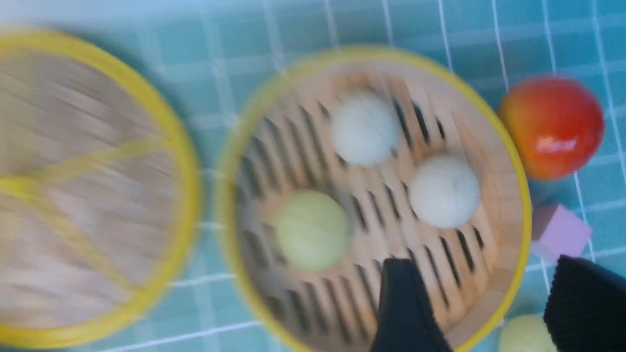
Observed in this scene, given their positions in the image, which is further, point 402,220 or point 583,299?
point 402,220

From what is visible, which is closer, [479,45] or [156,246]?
[156,246]

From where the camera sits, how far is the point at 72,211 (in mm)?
306

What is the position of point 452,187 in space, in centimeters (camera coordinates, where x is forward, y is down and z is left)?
(30.9, 0.4, -9.5)

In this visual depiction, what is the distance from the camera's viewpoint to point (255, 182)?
1.064ft

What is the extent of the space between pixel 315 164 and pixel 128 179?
13.4 centimetres

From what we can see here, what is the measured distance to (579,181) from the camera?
401mm

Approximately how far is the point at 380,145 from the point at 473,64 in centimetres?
14.1

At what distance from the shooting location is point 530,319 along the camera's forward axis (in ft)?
1.123

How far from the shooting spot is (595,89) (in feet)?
1.318

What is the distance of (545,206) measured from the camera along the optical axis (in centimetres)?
36.5

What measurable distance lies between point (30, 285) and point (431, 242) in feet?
0.937

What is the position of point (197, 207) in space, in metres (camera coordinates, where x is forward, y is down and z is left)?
(0.333, 0.019, 0.090)

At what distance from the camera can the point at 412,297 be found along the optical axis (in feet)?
0.313

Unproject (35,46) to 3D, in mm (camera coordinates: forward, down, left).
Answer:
(300, -92, 190)

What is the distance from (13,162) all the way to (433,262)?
30.0 centimetres

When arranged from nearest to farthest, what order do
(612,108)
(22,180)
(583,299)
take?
(583,299) → (22,180) → (612,108)

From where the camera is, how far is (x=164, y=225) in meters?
0.321

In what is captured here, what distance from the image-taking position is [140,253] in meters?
0.318

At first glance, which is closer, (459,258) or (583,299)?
(583,299)

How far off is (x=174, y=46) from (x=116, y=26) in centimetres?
4.3

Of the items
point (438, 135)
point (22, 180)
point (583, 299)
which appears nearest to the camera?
point (583, 299)

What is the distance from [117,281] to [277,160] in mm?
143
